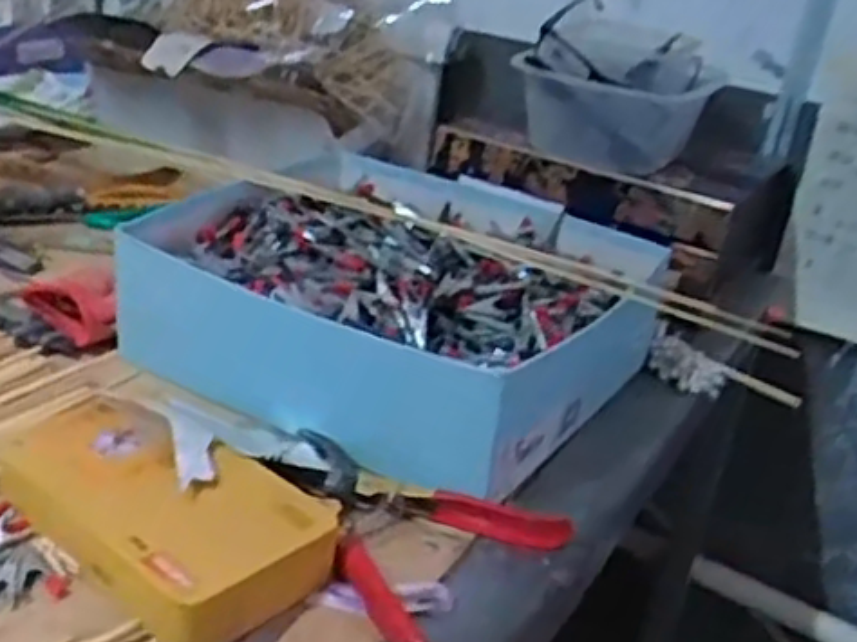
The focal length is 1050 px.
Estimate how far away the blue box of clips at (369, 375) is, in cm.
77.3
